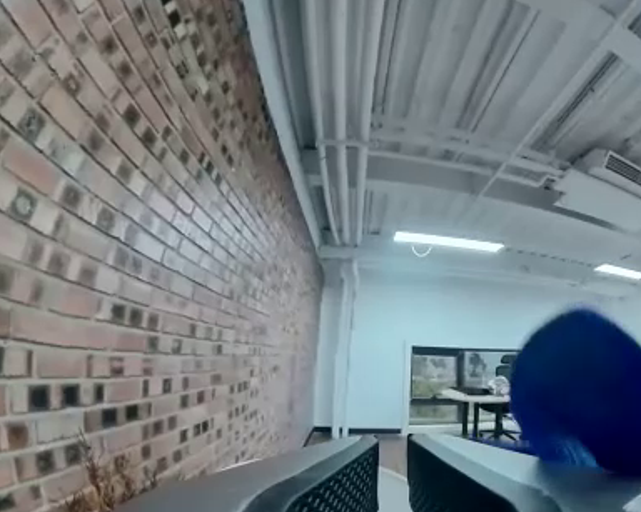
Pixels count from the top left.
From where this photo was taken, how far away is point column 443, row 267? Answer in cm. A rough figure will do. Approximately 310 cm
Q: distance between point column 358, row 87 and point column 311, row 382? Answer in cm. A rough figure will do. Approximately 304 cm
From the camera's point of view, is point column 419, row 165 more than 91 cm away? Yes
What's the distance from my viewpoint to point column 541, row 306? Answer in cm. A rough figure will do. Approximately 313 cm
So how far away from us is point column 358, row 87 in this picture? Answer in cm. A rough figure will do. Approximately 138 cm
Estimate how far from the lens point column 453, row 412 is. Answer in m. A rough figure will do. Approximately 3.00 m
